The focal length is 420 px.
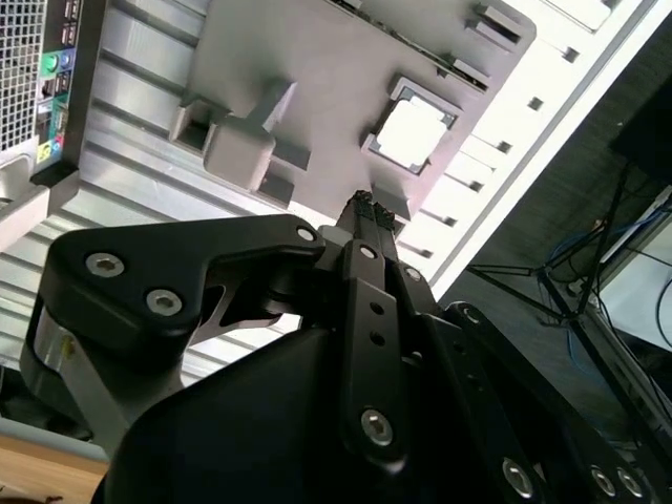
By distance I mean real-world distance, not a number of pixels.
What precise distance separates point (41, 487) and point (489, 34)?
1098 millimetres

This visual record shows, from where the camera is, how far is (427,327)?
9.8 cm

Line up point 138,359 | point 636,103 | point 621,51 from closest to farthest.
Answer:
point 138,359, point 621,51, point 636,103

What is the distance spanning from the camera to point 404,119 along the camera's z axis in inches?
12.41

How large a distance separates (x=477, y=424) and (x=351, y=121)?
0.963 feet

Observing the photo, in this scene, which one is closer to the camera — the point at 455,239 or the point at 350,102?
the point at 350,102

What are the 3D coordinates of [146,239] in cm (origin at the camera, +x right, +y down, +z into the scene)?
(-3.8, -0.2, 8.4)

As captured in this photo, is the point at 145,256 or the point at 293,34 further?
the point at 293,34

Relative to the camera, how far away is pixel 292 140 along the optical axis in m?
0.343

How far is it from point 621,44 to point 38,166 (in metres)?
0.448

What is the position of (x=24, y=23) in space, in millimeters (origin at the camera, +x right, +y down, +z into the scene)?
(-181, -133, 242)

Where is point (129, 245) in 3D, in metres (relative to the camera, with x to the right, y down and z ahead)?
(-0.040, -0.001, 0.080)

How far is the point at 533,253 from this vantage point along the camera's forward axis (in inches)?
54.17

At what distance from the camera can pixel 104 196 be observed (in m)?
0.383

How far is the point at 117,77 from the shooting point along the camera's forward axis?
0.326 m

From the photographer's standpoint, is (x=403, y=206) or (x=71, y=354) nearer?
(x=71, y=354)

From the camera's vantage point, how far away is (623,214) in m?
1.259

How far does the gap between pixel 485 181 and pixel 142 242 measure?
334 millimetres

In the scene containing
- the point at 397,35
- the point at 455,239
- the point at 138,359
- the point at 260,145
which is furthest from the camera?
the point at 455,239

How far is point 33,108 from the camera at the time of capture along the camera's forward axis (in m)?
0.282

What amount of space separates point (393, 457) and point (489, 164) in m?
0.336

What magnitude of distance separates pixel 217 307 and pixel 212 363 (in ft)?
1.417

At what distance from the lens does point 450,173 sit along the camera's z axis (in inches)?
14.20
